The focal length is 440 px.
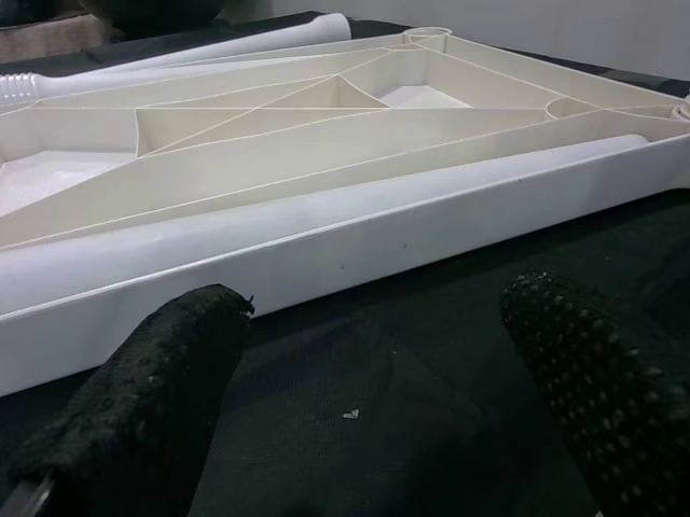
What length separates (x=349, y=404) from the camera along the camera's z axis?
0.158 metres

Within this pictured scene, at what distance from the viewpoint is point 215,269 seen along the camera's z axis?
0.162 metres

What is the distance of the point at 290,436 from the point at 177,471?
8.8cm

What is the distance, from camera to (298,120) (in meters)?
0.312

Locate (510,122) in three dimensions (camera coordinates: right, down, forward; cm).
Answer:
(10.7, -9.1, 29.4)

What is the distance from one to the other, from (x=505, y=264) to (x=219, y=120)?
0.747 feet

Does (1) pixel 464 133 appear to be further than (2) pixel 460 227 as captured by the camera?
Yes

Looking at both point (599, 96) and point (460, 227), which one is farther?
point (599, 96)

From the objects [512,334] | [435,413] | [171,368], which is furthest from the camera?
[435,413]

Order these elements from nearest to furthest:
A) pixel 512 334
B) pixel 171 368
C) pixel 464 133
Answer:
pixel 171 368
pixel 512 334
pixel 464 133

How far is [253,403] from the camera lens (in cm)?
15.9

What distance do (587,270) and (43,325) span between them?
0.224 m

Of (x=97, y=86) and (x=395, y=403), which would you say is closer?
(x=395, y=403)

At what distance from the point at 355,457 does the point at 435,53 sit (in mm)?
400

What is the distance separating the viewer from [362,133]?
292 millimetres

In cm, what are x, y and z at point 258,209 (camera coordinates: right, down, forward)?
(-3.8, -2.1, 18.5)

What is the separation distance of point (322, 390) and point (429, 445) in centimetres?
4.3

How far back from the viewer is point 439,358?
0.173 meters

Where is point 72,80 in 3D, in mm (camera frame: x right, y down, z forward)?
(-228, -148, 363)

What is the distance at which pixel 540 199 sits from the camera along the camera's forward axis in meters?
0.213

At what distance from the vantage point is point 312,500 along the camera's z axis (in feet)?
0.430

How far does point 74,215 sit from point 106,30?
2.847 feet

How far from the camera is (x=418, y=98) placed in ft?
1.376
